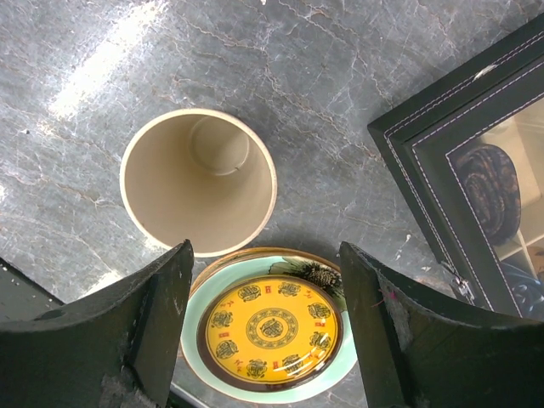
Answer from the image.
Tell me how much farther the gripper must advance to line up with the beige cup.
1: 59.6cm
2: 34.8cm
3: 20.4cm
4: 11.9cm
4
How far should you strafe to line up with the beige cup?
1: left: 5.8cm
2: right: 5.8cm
1
